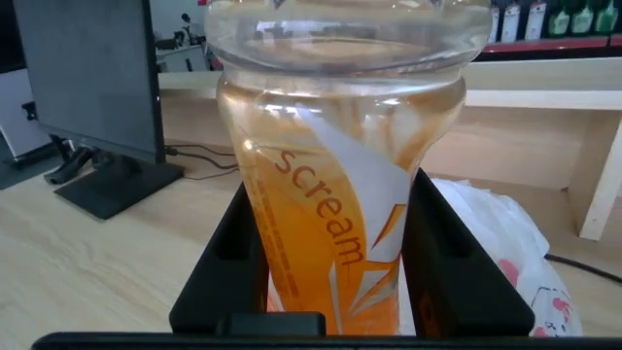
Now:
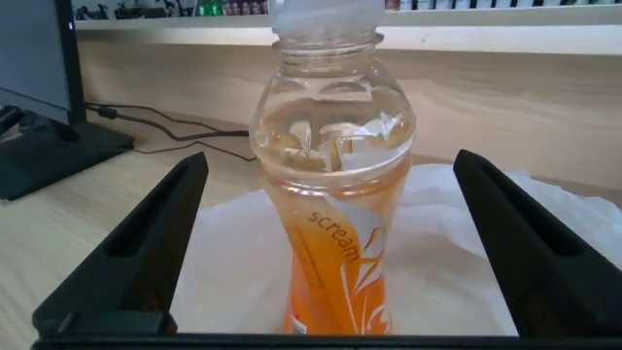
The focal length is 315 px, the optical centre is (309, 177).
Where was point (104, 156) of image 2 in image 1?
[164, 183]
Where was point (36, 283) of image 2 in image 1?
[145, 269]
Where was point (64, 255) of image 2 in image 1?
[157, 252]
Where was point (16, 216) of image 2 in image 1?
[114, 229]
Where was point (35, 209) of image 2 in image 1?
[126, 224]
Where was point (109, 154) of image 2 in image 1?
[167, 181]
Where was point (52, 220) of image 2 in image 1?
[141, 230]
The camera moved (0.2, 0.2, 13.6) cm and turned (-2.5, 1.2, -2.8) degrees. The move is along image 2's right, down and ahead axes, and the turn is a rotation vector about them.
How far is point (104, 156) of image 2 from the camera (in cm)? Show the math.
Same point in image 1: (164, 183)
Lens distortion: small
Without the rotation = (164, 183) rotated by (2.5, -1.2, 2.8) degrees = (156, 162)
Shift in x = 156 - 104 = 52 px
Pixels from centre = 156 - 309 = -153 px
Depth = (focal length * move right - pixels from centre * move ahead) / shift = (315 * 0.2 - (-153) * 13.6) / 52 = (63 - (-2080.8)) / 52 = 2143.8 / 52 = 41.2 cm
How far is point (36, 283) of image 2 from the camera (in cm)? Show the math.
Same point in image 1: (145, 269)
Lens distortion: small
Without the rotation = (145, 269) rotated by (2.5, -1.2, 2.8) degrees = (134, 247)
Shift in x = 134 - 36 = 98 px
Pixels from centre = 134 - 309 = -175 px
Depth = (focal length * move right - pixels from centre * move ahead) / shift = (315 * 0.2 - (-175) * 13.6) / 98 = (63 - (-2380)) / 98 = 2443 / 98 = 24.9 cm
